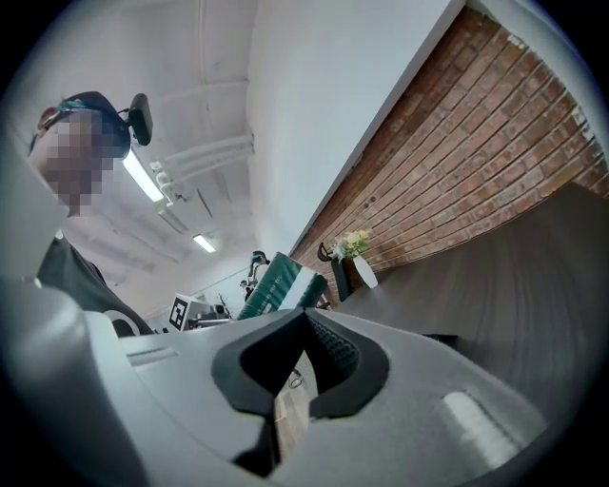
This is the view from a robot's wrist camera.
Going by depth from the camera, is the point at (363, 318) the nearer one relative to the packet near (276, 281)?
No.
From this vantage point, how far off is the point at (314, 136), in cm? A rough figure will do. Tell me briefly.
The point at (314, 136) sits 79 centimeters from the camera.
camera to the point at (326, 203) distance pls
[cm] A rough figure will do. Use a full sentence.
Seen from the camera, the point at (326, 203) lies at a depth of 111 centimeters.
The point at (240, 240) is how far from the camera, in cm? A rough figure will do. Use a full sentence.
From the lens, the point at (240, 240) is about 464 centimeters away.
Out of the point at (412, 153) and the point at (239, 140), which one is the farther away? Use a full sentence.
Comparing how far the point at (412, 153) and the point at (239, 140) are from the camera, the farther is the point at (239, 140).
distance camera the point at (267, 215)
[cm] A rough figure will do. Tell me briefly.
The point at (267, 215) sits 241 centimeters from the camera.
Straight-line distance, the point at (239, 140) to the point at (314, 136), in cm? A rough figure will do. Use a full sentence.
The straight-line distance between the point at (239, 140) and the point at (314, 136) is 122 centimeters.
